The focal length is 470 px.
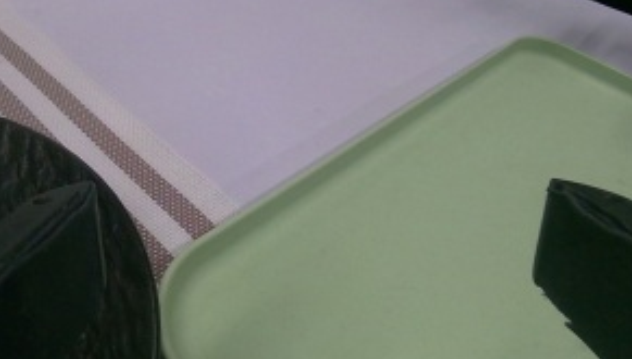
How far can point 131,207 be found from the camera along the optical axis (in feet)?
0.608

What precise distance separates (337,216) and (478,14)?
319 mm

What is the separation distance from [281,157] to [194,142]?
4.3 cm

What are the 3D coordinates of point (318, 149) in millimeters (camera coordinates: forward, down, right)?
(244, -16, 0)

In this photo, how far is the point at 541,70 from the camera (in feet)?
1.232

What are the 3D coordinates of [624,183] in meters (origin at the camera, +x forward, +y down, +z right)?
(0.283, 0.002, 0.173)

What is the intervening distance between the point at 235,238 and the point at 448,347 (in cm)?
8.7

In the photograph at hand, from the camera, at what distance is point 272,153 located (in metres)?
0.232

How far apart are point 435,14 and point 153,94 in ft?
0.915

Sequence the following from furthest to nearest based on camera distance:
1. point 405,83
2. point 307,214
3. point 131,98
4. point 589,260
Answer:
point 405,83
point 131,98
point 307,214
point 589,260

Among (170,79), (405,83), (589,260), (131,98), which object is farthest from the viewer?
(405,83)

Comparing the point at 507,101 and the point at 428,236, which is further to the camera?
the point at 507,101

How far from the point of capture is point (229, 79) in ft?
0.889

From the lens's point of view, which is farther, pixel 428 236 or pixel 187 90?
pixel 187 90

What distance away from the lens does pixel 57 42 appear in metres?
0.255

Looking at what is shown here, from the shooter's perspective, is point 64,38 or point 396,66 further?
point 396,66

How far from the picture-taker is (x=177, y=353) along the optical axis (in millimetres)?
142

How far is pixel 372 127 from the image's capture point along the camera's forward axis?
0.888ft

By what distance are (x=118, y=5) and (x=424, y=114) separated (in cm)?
21.2

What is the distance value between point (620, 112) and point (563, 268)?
1.076 feet

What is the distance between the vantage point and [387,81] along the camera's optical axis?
31.3cm

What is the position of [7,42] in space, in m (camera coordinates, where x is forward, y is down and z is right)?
(0.245, -0.076, -0.172)

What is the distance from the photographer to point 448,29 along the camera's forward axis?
1.321 feet
